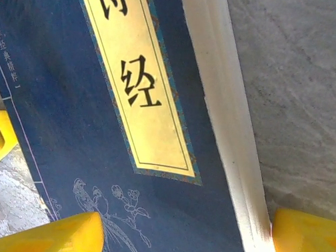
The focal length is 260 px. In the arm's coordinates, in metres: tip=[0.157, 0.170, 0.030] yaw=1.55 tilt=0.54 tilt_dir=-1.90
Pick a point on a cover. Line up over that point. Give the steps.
Cover: at (71, 98)
Going straight down, the gripper lands at: (190, 220)
Error right in the image ≈ -0.058 m
Error up in the image ≈ 0.040 m
Image right, in the arm's axes = (cos(yaw), sin(yaw)) = (cos(1.55), sin(1.55)) = (0.021, 1.000)
Image up, in the arm's axes = (-sin(yaw), cos(yaw)) = (-1.000, 0.021)
Move = error right × image right + error up × image up = -0.058 × (0.021, 1.000) + 0.040 × (-1.000, 0.021) = (-0.041, -0.057) m
New position = tip + move = (0.157, 0.170) + (-0.041, -0.057) = (0.116, 0.113) m
Distance to move = √((-0.041)² + (-0.057)²) = 0.070 m
Lined up before moving (within 0.02 m)? 0.070 ≥ 0.02, so no
